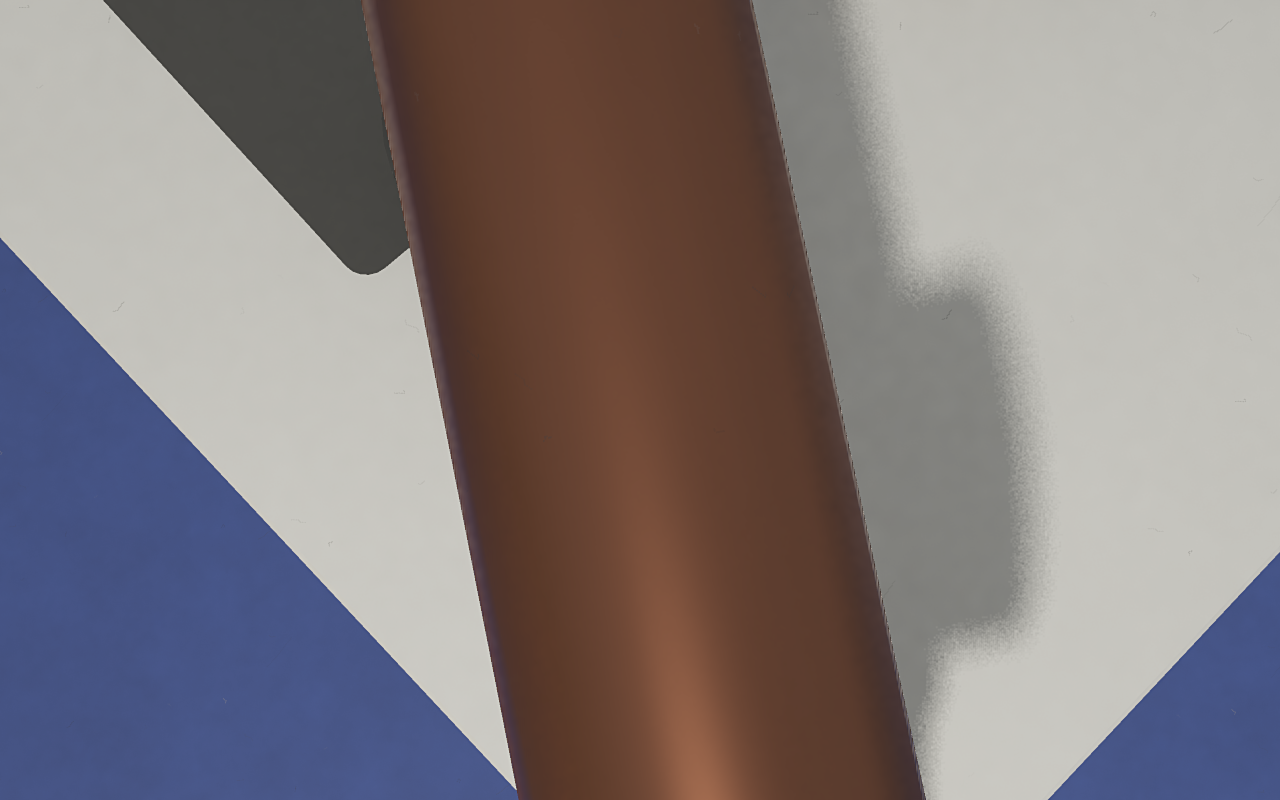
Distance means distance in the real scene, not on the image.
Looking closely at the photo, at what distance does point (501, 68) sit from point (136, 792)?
1.324 meters

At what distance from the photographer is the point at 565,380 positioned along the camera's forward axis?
11.70 inches

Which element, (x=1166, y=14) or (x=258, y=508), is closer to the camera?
(x=258, y=508)

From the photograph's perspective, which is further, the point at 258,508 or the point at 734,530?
the point at 258,508

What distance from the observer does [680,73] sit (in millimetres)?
305

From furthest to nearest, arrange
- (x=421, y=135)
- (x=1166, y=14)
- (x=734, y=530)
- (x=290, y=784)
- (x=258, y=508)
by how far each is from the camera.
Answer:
1. (x=290, y=784)
2. (x=1166, y=14)
3. (x=258, y=508)
4. (x=421, y=135)
5. (x=734, y=530)

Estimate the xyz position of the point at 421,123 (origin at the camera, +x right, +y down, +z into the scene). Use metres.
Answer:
(-0.041, -0.052, 0.314)

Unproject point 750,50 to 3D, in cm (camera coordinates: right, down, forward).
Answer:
(2.1, -6.7, 32.1)

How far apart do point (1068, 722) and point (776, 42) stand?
1.045ft

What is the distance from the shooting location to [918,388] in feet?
2.305

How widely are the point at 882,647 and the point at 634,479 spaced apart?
0.195 ft

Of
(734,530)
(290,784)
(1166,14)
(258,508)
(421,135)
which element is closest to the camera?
(734,530)

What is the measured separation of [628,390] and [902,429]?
1.375 ft

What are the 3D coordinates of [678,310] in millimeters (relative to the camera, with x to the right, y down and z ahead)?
(7, -16, 296)

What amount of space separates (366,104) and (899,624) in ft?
1.057

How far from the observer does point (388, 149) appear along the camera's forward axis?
0.695 meters

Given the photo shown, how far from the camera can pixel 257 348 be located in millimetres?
708

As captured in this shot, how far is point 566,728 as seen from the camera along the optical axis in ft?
0.981

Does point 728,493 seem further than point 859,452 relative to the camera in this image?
No

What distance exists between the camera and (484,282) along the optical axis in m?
0.304

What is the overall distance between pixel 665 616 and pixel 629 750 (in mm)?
25

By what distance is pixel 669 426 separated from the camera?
0.294 m

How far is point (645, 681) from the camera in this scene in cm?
29.1
